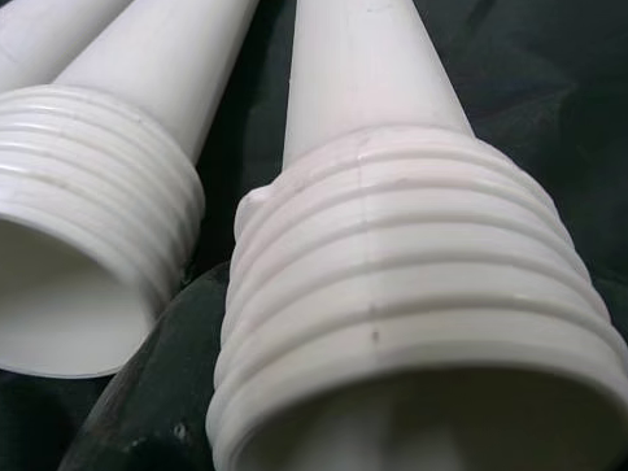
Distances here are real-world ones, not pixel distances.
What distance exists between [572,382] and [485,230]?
0.058ft

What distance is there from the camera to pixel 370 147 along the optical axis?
0.063 m

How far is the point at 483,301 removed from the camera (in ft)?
0.173

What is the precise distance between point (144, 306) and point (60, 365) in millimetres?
24

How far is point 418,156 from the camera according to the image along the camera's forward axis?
0.061m

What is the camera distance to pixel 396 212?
57 mm

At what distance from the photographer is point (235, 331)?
2.35 inches

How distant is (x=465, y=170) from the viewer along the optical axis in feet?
0.198

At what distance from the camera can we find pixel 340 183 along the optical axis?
0.061m

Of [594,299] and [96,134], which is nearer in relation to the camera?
[594,299]

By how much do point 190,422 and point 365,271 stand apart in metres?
0.025

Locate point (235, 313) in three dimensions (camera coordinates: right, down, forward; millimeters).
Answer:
(-9, 9, 62)

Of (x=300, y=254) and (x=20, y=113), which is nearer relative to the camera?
(x=300, y=254)

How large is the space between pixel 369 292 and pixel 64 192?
44 mm

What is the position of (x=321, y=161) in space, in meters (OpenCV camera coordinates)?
(0.001, -0.009, 0.065)

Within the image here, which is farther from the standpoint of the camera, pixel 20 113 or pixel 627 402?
pixel 20 113

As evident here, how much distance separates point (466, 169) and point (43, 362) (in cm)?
7.3

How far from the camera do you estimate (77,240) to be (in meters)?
0.069

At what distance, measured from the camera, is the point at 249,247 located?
6.5 centimetres

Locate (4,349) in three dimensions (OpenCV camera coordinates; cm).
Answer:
(-4.9, 1.8, 8.7)

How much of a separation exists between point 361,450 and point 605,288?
0.038m
